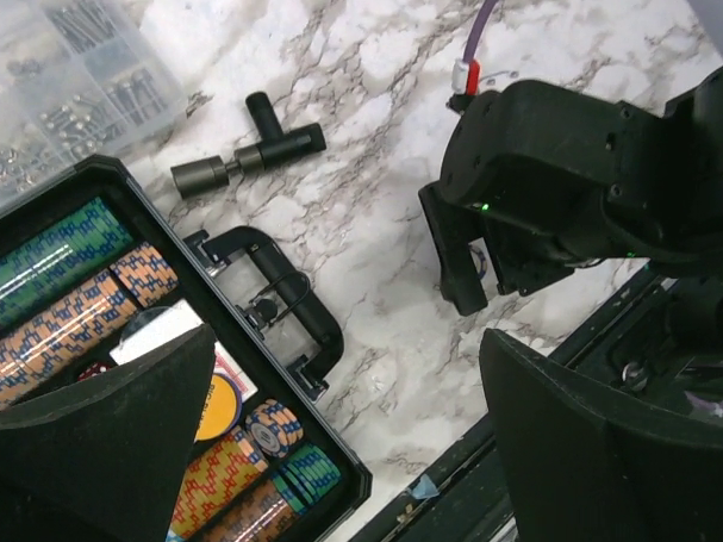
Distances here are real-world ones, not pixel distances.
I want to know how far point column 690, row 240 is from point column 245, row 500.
Approximately 12.8 inches.
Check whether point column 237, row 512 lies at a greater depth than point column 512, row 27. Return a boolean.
False
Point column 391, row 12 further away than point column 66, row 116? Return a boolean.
True
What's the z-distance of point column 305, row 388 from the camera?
Approximately 13.9 inches.
